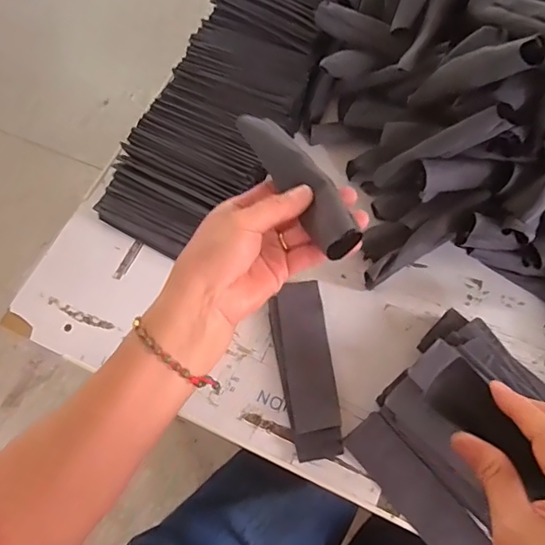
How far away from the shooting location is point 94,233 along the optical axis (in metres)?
0.58

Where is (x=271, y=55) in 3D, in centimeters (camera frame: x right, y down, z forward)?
(-0.1, -25.3, 59.5)

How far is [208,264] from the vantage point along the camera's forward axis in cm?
34.7

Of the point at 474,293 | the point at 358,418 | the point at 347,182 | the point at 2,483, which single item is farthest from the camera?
the point at 347,182

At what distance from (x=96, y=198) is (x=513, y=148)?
17.63 inches

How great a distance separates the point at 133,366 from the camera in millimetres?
336

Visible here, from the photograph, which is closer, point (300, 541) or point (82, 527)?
point (82, 527)

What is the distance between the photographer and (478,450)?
0.30 m

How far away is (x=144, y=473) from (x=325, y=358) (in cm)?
87.5

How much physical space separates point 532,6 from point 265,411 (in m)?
0.43

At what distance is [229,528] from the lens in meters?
0.50

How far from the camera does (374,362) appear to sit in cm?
51.1

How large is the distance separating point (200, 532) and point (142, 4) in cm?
210.8

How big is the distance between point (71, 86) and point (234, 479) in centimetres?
178.2

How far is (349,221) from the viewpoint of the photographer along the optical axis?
1.148ft

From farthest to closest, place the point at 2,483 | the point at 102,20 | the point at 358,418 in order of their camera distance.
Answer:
the point at 102,20 > the point at 358,418 > the point at 2,483

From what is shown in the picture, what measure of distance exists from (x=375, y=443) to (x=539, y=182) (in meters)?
0.28

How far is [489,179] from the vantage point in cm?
49.8

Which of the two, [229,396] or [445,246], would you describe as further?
[445,246]

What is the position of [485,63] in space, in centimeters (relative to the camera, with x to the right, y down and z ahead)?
(18.0, -17.7, 43.3)

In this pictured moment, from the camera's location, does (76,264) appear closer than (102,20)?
Yes

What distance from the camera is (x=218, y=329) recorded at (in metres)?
0.35

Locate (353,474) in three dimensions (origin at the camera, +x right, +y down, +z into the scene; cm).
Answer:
(7.5, 18.8, 47.5)
